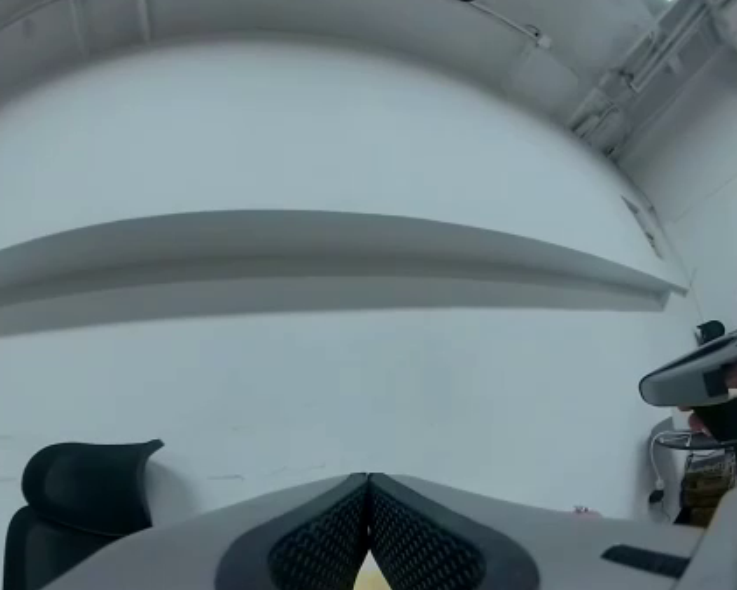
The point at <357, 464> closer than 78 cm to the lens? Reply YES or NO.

YES

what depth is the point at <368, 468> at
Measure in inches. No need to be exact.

Roughly 19 in.

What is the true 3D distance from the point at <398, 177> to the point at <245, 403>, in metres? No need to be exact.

It's about 0.65 m.

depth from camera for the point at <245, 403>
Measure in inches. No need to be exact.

That's 19 in.

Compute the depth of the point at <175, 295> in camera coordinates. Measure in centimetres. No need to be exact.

Looks like 54 cm.

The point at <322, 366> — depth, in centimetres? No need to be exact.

56 cm.

